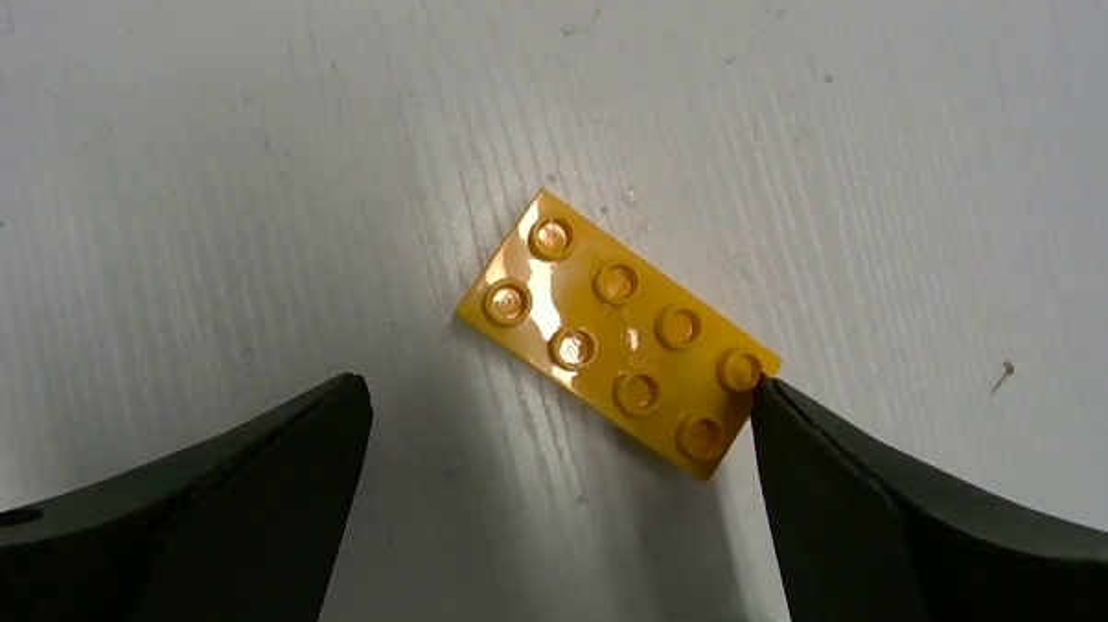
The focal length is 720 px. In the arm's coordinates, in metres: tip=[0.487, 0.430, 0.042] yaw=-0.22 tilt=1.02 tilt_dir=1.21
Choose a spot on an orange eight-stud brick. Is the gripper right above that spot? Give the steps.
Orange eight-stud brick: pixel (617, 356)
Going straight down, the gripper lands at: (559, 394)
Gap right in the image ≈ 0.012 m
Gap up in the image ≈ 0.008 m
Image right, in the arm's axes = (cos(yaw), sin(yaw)) = (cos(-0.22), sin(-0.22)) = (0.976, -0.218)
Image up, in the arm's axes = (-sin(yaw), cos(yaw)) = (0.218, 0.976)
Move = gap right × image right + gap up × image up = 0.012 × (0.976, -0.218) + 0.008 × (0.218, 0.976) = (0.013, 0.005) m
Goal = tip + move = (0.487, 0.430) + (0.013, 0.005) = (0.500, 0.435) m
Length of the move = √(0.013² + 0.005²) = 0.014 m
Lined up (within 0.02 m)? 0.014 < 0.02, so yes
